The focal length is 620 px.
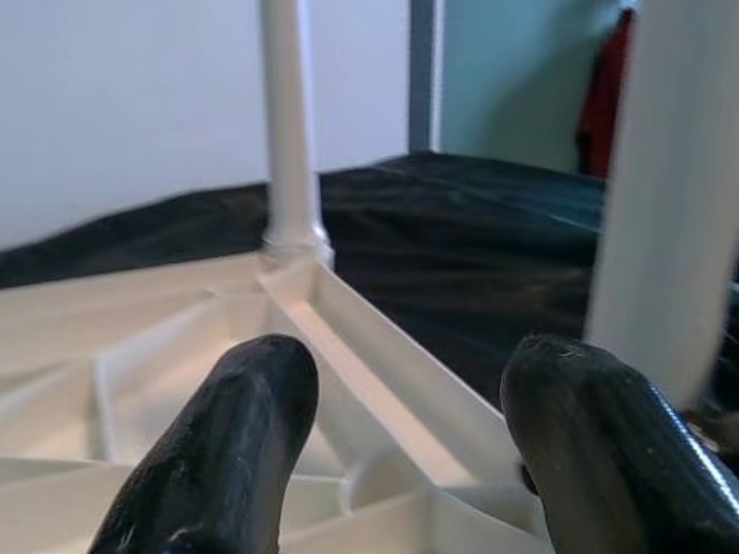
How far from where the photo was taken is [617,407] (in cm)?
7.1

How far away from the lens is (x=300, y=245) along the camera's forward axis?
459 mm

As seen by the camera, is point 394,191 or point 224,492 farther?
point 394,191

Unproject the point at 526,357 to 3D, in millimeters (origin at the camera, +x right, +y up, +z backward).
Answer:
(24, -12, -95)

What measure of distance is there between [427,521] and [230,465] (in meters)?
0.164

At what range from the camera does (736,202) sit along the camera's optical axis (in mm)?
181

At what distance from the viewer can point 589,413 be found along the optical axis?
0.074 m

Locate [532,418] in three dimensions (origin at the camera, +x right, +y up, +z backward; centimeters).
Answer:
(2.4, -2.1, -9.3)

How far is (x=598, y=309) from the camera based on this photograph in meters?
0.203

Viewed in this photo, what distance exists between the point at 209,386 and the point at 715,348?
0.172 metres

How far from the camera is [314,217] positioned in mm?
468

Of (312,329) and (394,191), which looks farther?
(394,191)

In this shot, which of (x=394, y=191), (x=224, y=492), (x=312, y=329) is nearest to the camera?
(x=224, y=492)

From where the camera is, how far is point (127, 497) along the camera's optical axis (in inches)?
2.43

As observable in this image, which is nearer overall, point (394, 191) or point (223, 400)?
point (223, 400)

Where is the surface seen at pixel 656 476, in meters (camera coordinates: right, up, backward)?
(0.029, -0.020, -0.062)

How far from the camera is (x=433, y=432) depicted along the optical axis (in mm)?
270

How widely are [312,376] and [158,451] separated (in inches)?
1.39

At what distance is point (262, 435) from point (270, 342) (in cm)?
2.4

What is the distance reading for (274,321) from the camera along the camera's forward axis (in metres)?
0.390

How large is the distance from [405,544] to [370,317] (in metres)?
0.164

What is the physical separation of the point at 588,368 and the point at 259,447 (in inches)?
1.66

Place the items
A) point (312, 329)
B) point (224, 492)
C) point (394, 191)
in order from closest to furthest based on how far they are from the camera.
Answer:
1. point (224, 492)
2. point (312, 329)
3. point (394, 191)
